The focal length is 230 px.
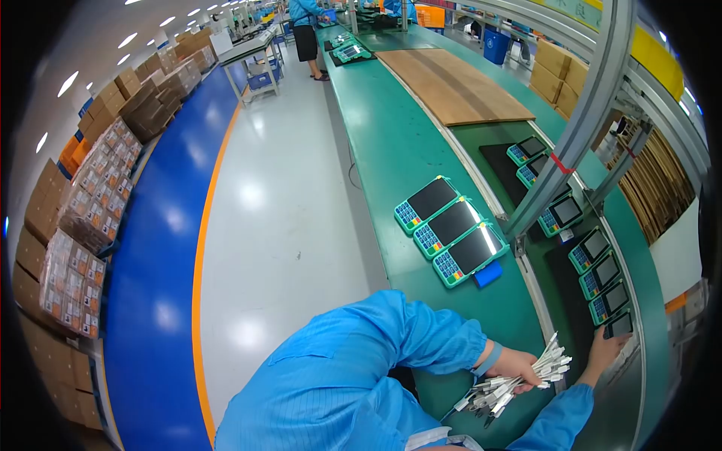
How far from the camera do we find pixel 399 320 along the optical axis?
333 mm

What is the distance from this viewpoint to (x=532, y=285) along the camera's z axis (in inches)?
16.06

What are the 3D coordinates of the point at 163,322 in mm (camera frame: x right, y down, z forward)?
(-1543, 752, 1164)

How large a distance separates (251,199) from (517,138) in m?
1.700

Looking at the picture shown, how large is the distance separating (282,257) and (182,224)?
123.9 centimetres

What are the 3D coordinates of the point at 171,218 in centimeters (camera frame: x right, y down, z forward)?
(-187.1, -6.5, 168.1)

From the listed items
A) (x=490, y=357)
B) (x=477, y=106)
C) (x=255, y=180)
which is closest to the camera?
(x=490, y=357)

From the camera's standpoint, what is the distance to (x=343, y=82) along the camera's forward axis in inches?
37.64

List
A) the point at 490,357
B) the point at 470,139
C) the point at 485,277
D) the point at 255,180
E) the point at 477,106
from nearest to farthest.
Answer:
the point at 490,357, the point at 485,277, the point at 470,139, the point at 477,106, the point at 255,180

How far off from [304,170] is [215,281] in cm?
102.6

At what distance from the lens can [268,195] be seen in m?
1.612

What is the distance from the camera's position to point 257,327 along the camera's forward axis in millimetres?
1074

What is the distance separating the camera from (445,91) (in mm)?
810

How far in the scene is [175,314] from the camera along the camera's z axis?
1.152m

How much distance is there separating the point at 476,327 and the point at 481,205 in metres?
0.310

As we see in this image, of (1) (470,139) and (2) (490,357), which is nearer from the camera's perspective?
(2) (490,357)

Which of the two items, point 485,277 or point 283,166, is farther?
point 283,166

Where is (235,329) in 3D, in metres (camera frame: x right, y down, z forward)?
(-0.721, 0.592, 1.063)

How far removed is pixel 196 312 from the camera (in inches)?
45.65

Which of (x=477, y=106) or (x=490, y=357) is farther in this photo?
(x=477, y=106)

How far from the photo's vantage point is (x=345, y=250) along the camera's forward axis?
1332 mm

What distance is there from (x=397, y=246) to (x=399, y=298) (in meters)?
0.157

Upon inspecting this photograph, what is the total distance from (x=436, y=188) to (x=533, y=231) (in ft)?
1.275
